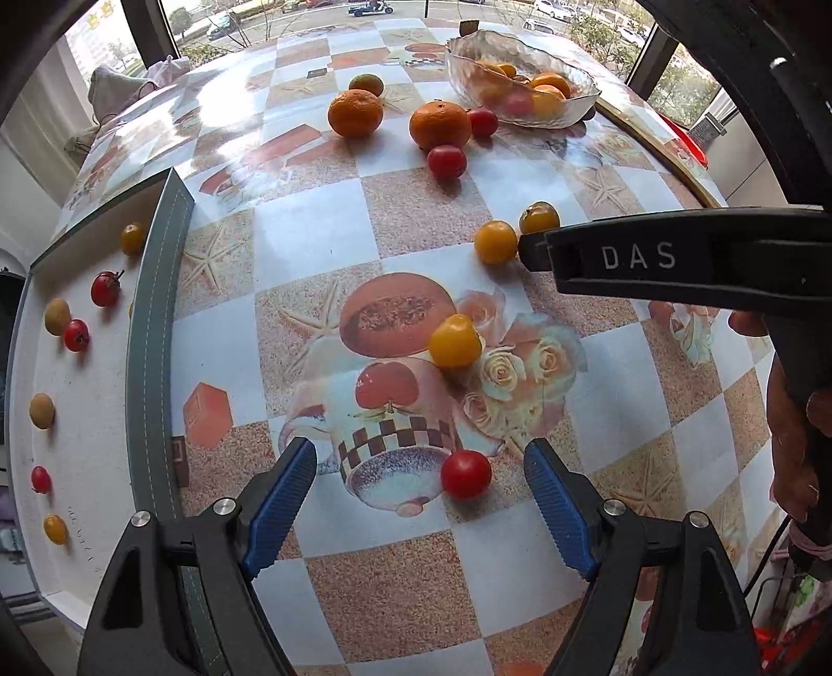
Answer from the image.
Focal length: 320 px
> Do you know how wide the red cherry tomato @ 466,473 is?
about 1.9 centimeters
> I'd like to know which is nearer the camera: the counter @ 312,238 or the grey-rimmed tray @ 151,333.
the grey-rimmed tray
